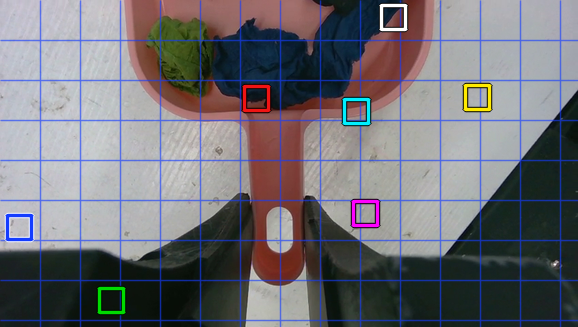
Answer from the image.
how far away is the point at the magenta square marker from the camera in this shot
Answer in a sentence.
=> The point at the magenta square marker appears at a camera distance of 22.1 cm.
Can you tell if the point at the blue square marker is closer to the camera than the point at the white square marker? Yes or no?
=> No.
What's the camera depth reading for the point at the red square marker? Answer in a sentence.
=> The depth at the point at the red square marker is 14.8 cm.
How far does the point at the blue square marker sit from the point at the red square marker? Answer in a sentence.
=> Taking depth into account, the point at the red square marker and the point at the blue square marker are 20.4 cm apart.
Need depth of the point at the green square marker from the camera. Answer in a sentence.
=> The estimated depth of the point at the green square marker from the camera is 3.5 cm.
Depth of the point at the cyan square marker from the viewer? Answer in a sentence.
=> The distance from the camera to the point at the cyan square marker is 13.0 cm.
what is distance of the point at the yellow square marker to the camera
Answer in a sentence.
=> The distance from the camera to the point at the yellow square marker is 20.3 cm.
